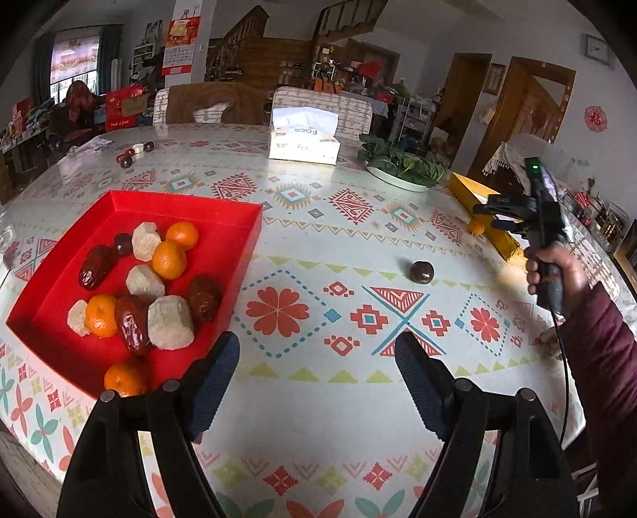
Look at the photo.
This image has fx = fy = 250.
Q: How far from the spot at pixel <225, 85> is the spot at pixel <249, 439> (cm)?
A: around 103.7cm
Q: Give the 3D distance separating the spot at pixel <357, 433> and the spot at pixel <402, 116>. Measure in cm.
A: around 426.8cm
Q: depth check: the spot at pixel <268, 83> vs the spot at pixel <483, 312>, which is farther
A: the spot at pixel <268, 83>
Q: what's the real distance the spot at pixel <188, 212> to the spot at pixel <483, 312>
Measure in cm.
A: around 39.0cm
